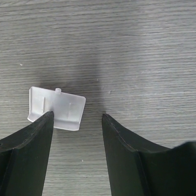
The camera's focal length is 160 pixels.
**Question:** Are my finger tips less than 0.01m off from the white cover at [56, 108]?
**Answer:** nope

